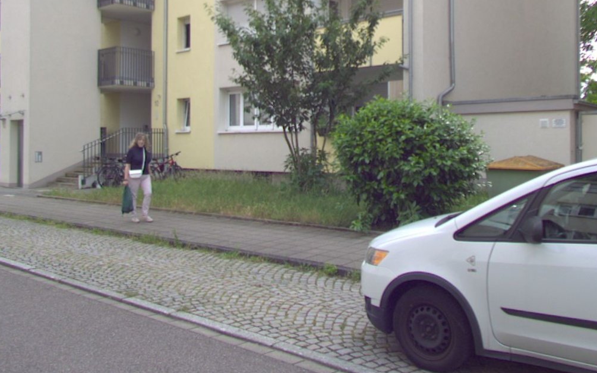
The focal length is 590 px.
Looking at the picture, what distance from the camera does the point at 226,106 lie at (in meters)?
19.1

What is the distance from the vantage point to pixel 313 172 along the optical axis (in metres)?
12.6

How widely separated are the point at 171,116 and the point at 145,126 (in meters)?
3.62

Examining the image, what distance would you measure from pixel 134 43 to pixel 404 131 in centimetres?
1710

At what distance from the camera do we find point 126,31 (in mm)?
22837

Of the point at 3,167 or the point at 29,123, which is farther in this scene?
the point at 3,167

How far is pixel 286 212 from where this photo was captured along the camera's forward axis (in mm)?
10762

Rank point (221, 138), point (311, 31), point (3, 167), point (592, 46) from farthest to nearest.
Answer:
point (592, 46)
point (3, 167)
point (221, 138)
point (311, 31)

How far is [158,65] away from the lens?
21059 mm

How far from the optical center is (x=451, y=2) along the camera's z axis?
14.8 m

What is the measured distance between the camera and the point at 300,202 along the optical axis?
455 inches

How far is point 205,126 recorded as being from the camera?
19429 mm

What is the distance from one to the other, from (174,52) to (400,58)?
9154 mm

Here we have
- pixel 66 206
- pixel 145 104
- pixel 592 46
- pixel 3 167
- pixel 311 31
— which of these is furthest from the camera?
pixel 592 46

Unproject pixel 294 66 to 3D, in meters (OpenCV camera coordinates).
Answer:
(-0.09, -2.43, 12.16)

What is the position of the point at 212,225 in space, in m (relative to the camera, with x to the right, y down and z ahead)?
(-1.50, 0.67, 10.50)

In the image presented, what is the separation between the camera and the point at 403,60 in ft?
40.9

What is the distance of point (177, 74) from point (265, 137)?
4790mm

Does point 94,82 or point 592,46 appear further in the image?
point 592,46

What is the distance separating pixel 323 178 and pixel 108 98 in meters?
13.3

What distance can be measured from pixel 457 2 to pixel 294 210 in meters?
8.22

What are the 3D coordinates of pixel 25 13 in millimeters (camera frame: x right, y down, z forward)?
(-9061, -5550, 19096)

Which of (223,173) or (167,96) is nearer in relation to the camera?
(223,173)
